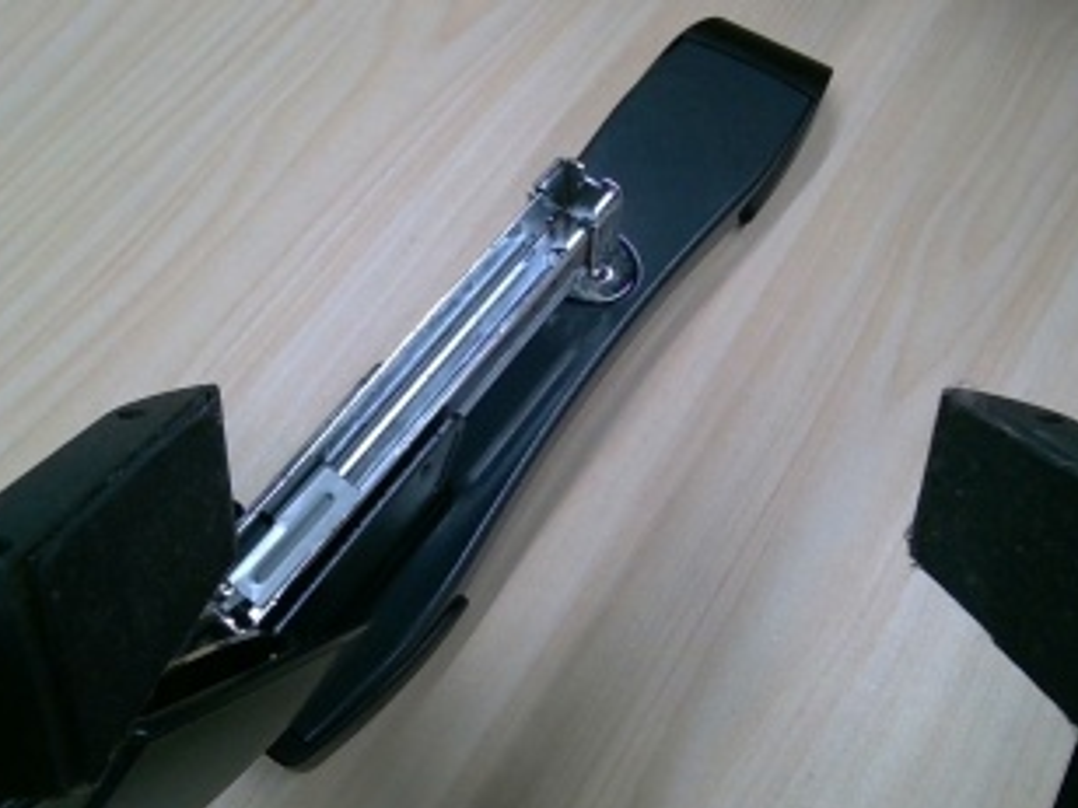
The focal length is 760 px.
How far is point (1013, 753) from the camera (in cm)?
16.2
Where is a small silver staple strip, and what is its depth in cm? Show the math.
Location: (544, 264)
Edges: (233, 628), (618, 193)
Size in pixels = sqrt((618 - 233)**2 + (628 - 193)**2) = 581 px
True size ~ 12.0 cm
Depth = focal length * true size / size in pixels = 760 * 12.0 / 581 = 15.7 cm
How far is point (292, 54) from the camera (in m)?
0.25
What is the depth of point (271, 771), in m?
0.17
